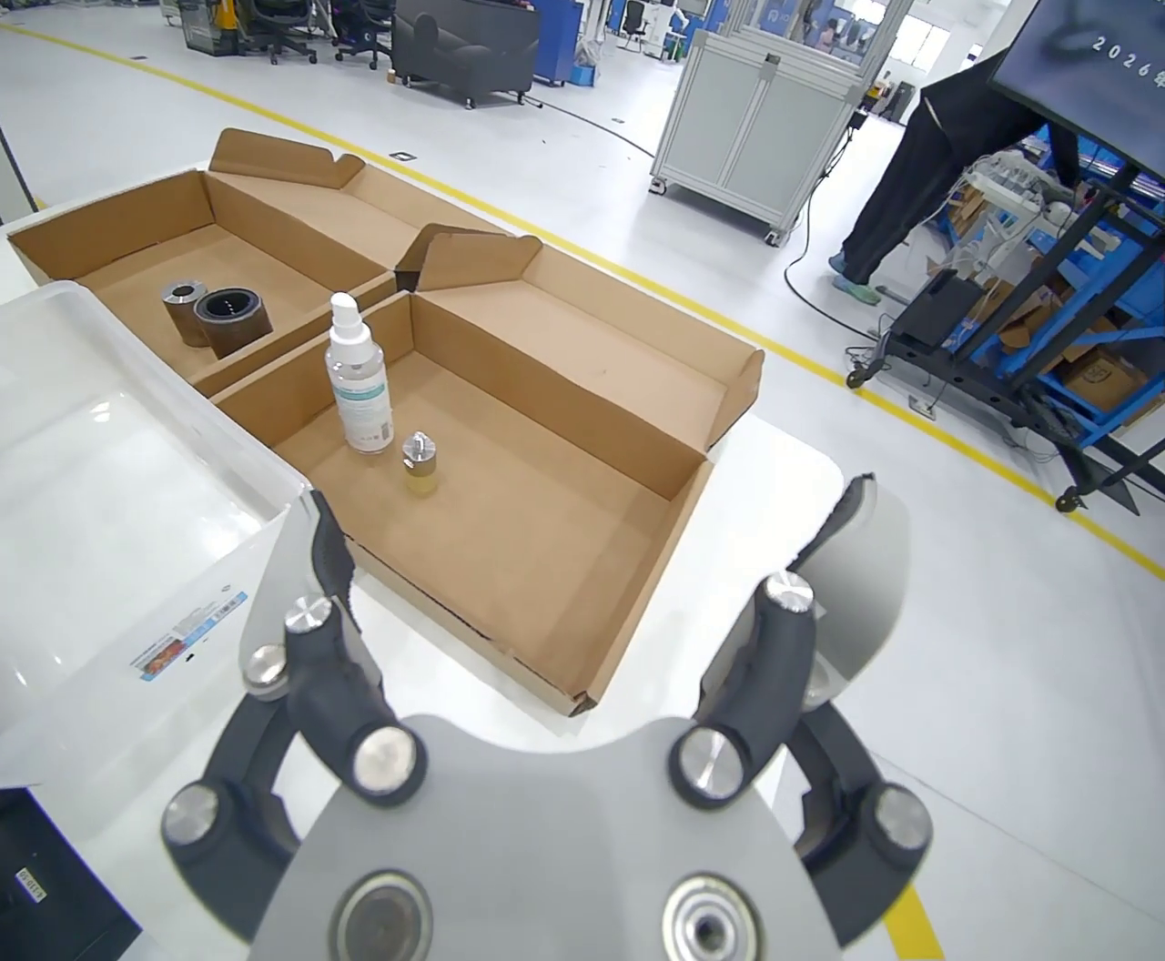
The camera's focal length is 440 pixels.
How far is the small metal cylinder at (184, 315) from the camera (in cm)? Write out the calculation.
Physical size ≈ 5.7 cm
Opposite edges: (183, 280), (185, 343)
Size in pixels = sqrt((185 - 183)^2 + (343 - 280)^2) = 63 px
Distance = focal length * physical size / size in pixels = 440 * 5.7 / 63 = 39.8 cm
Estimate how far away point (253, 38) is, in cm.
293.2
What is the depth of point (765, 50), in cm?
189.2
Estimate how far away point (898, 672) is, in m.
1.00
